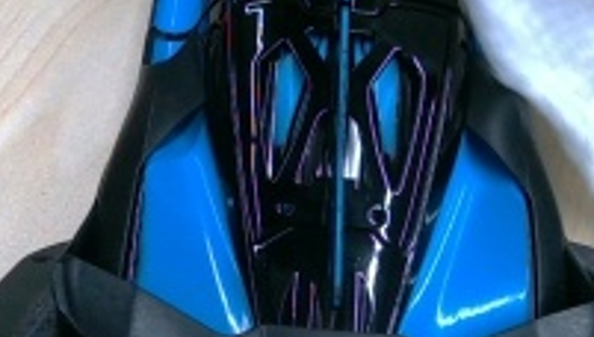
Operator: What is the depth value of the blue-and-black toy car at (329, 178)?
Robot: 79 mm, roughly.
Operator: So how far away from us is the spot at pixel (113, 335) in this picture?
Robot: Maybe 66 mm.
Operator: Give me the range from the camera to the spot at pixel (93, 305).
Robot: Maybe 69 mm.
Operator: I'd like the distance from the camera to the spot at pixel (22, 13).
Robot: 141 mm or so.
